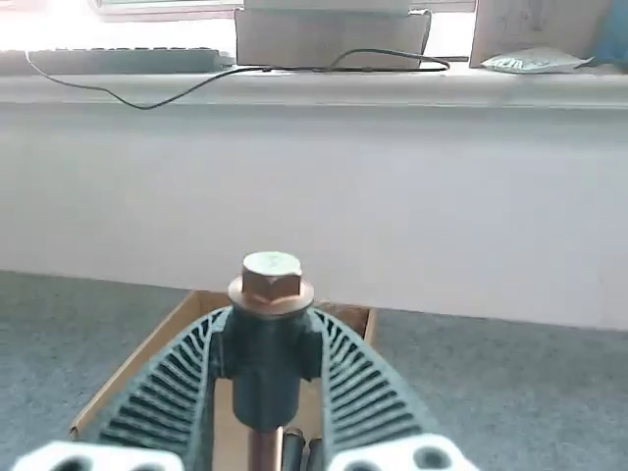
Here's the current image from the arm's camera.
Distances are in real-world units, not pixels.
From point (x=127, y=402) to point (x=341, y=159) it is 390 mm.
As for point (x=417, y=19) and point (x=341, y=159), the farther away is point (x=341, y=159).
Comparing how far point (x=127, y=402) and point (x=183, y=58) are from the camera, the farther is point (x=183, y=58).
